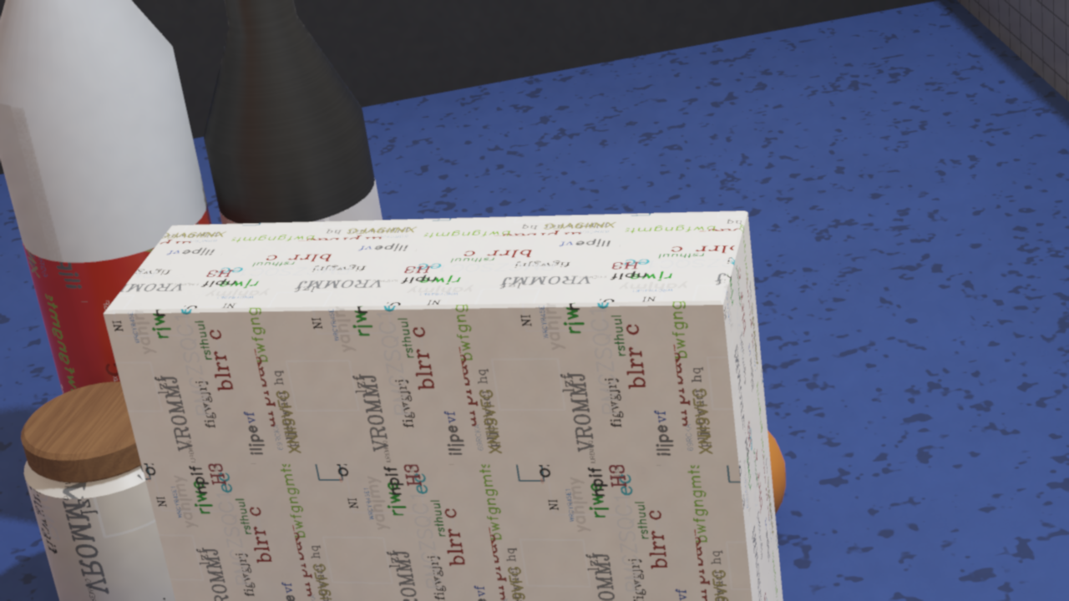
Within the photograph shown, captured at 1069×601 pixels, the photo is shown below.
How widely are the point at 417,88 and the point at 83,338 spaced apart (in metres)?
0.56

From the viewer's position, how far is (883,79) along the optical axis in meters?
1.44

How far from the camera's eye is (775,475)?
95.9 cm

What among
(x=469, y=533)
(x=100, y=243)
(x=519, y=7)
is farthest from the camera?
(x=519, y=7)

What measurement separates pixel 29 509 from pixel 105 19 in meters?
0.28

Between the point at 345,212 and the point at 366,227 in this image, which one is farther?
the point at 345,212

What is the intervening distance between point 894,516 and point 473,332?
450 millimetres

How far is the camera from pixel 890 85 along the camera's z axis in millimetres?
1431

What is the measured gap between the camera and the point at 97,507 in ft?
3.08

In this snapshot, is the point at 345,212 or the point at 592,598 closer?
the point at 592,598

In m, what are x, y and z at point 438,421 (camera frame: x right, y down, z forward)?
(-0.027, 0.034, 0.602)

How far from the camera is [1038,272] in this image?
3.855 ft

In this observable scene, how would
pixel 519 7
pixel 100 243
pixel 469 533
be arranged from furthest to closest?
pixel 519 7 > pixel 100 243 > pixel 469 533

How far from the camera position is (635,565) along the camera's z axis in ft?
2.01

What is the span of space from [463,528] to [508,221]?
90 millimetres

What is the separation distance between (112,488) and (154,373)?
13.32 inches

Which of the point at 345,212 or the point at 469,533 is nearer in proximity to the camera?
the point at 469,533

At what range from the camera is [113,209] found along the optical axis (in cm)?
96.5

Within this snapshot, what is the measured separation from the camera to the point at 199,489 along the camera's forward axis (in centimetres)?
63.1

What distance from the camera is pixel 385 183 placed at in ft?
4.58

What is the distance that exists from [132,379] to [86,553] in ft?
1.17

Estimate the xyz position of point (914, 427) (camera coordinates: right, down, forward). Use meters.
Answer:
(0.187, 0.063, 1.051)

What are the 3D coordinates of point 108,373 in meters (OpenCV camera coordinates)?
(-0.200, 0.034, 1.003)
